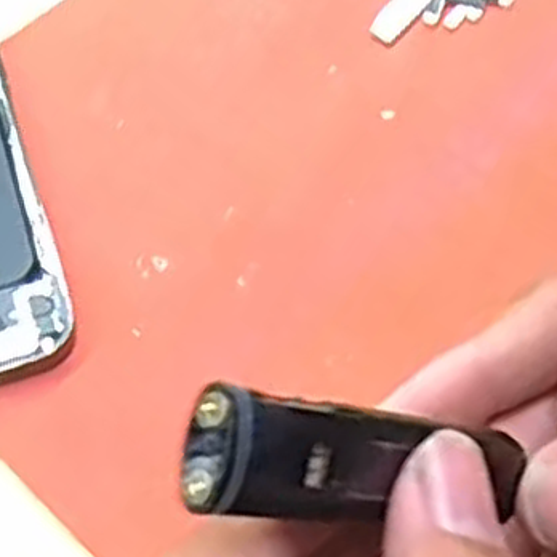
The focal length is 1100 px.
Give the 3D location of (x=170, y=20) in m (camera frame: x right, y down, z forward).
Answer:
(-0.034, -0.082, 0.350)

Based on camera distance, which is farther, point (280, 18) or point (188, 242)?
point (280, 18)

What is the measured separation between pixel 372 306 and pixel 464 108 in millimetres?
75

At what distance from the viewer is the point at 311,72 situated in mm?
338

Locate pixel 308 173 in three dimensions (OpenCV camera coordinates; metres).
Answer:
(0.008, -0.030, 0.318)

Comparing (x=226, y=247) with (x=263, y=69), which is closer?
(x=226, y=247)

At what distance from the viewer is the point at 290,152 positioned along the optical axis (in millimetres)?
321

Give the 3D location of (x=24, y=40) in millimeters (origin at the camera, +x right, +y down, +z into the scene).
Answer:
(-80, -75, 342)

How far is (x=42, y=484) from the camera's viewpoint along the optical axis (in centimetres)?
26.8

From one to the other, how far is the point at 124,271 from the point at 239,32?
0.10 metres

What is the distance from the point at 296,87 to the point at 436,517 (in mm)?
197

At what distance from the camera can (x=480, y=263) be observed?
0.994 feet

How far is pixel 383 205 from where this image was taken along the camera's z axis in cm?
31.4

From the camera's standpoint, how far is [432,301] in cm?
29.6

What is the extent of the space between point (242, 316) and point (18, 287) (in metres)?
0.06

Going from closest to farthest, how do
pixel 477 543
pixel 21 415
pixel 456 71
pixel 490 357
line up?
pixel 477 543 → pixel 490 357 → pixel 21 415 → pixel 456 71

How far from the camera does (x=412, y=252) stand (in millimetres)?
305

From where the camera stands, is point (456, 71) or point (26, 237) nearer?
point (26, 237)

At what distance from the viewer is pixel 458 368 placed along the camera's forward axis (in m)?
0.21

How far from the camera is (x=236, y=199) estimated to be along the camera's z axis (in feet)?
1.03

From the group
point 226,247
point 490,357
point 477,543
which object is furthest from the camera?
point 226,247

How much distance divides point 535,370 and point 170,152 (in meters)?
0.14

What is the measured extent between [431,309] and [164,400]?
75 millimetres
